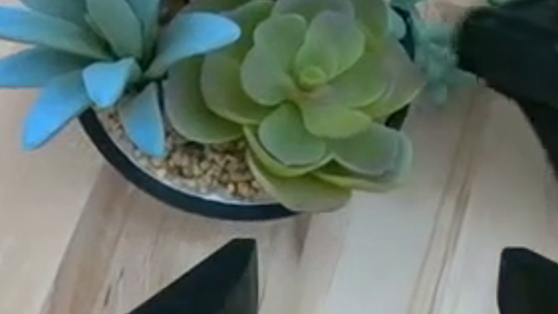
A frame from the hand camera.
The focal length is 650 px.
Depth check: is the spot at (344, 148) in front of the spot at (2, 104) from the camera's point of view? yep
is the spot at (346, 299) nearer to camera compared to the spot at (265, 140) nope
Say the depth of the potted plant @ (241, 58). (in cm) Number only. 15.7
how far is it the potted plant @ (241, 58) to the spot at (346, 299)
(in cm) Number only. 11.3
